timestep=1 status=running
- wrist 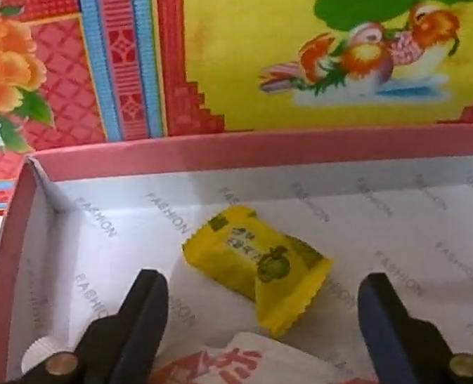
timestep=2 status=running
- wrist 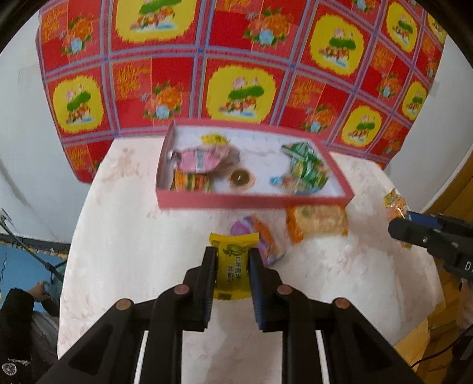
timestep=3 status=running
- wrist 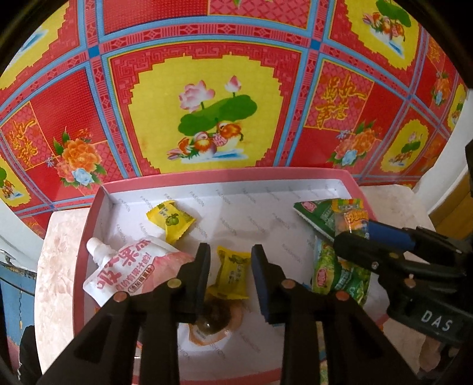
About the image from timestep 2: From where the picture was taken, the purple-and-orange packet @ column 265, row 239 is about 19.5 centimeters away.
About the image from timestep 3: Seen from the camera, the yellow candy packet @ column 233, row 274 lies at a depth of 12.5 centimeters.
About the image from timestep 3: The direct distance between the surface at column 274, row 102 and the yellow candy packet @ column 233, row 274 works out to 13.2 centimeters.
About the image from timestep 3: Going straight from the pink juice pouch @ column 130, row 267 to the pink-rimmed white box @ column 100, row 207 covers 8.6 centimeters.
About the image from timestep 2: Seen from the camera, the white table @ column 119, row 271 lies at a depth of 15.3 centimeters.
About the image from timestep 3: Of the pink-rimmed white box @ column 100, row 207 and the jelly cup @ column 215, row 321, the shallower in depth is the jelly cup.
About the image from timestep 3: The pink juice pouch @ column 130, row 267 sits 10.1 centimeters from the camera.
